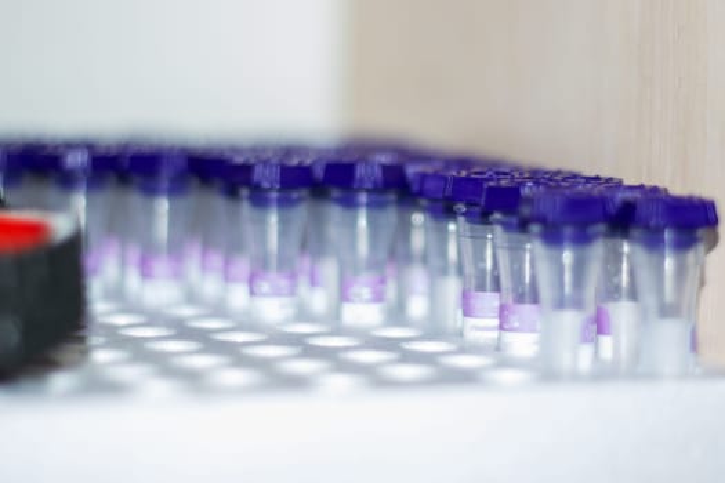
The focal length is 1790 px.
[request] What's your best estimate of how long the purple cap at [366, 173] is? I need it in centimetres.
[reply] 1.6 cm
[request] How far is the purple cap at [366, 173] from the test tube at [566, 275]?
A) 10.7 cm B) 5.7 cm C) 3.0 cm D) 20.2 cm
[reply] B) 5.7 cm
